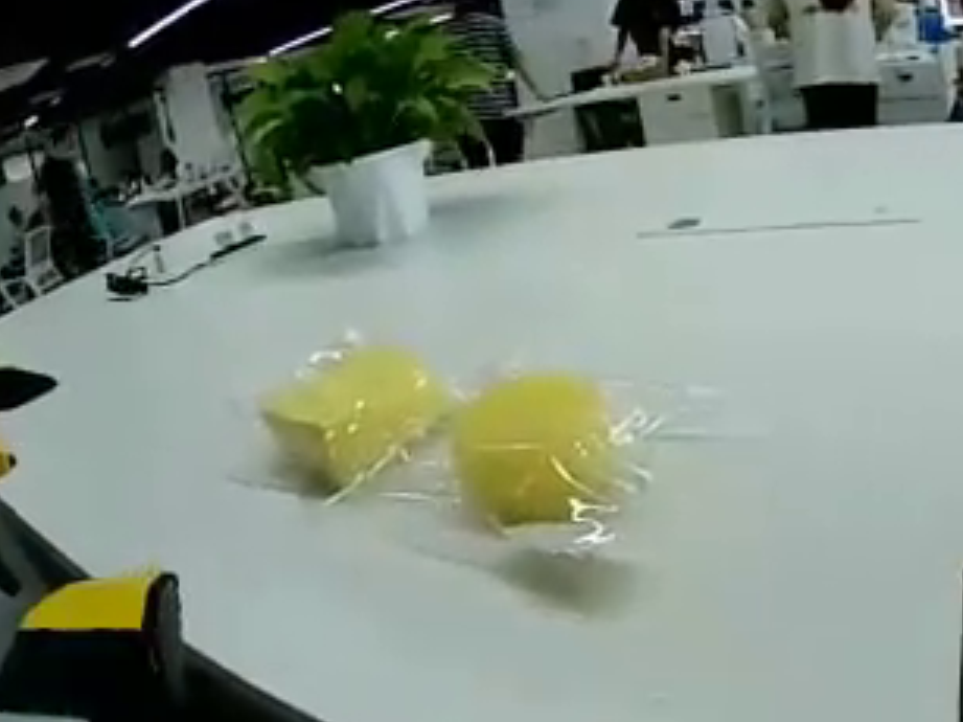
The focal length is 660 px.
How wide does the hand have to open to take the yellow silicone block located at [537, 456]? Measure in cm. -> 7.2
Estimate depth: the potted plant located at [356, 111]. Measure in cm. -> 81.9
